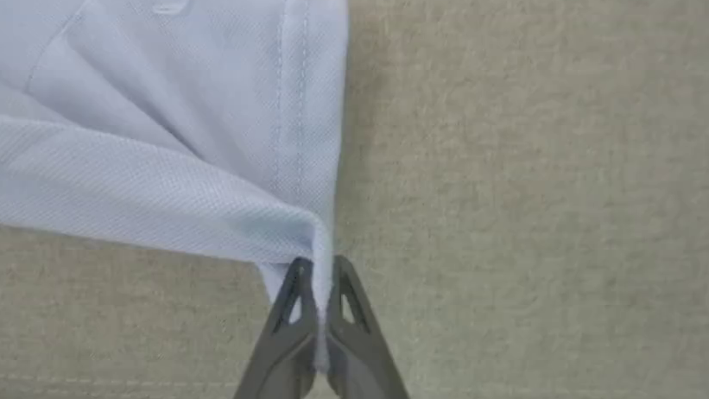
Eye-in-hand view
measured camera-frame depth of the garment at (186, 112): 0.133 metres
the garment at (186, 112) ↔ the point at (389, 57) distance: 0.068 metres
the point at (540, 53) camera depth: 0.140 metres
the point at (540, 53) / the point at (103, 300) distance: 0.169 metres
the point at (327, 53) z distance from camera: 0.130 metres
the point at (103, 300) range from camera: 0.143 metres
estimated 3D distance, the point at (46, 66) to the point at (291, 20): 0.088 metres
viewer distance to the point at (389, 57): 0.142 metres
